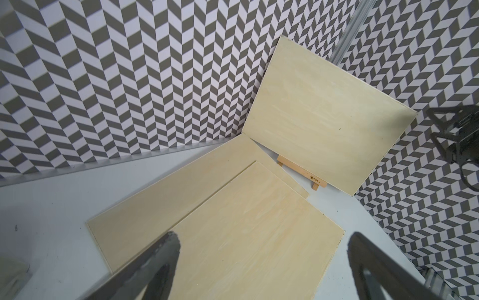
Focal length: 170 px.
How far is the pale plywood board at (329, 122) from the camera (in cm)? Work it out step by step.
Real size: about 44.2 cm
Edges: (261, 84), (384, 154)
Size in the image = sqrt((384 - 261)^2 + (154 - 84)^2) = 142 px
Distance = focal length * real size / size in the image = 170 * 44.2 / 142 = 52.9 cm
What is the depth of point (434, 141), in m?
0.41
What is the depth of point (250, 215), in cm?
43.1
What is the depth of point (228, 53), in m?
0.45
